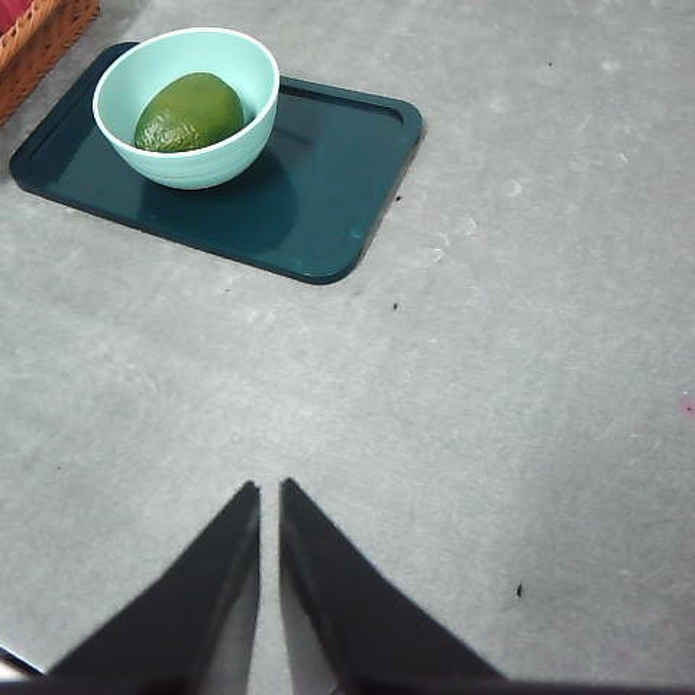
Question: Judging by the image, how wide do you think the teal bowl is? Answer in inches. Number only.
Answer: 4.6

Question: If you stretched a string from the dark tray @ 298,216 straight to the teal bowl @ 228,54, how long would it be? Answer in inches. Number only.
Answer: 4.8

